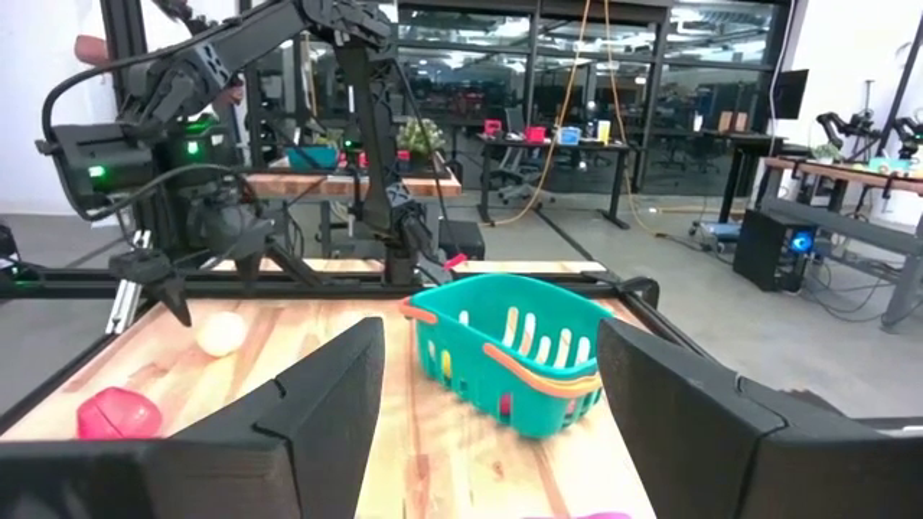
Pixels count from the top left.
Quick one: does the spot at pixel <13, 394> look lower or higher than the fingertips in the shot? Lower.
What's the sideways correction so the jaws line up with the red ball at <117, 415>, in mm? Left: 298 mm.
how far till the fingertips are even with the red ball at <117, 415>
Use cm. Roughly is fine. 22 cm.
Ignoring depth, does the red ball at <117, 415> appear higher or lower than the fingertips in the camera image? Lower.
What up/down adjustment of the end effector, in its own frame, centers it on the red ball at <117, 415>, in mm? Down: 202 mm.
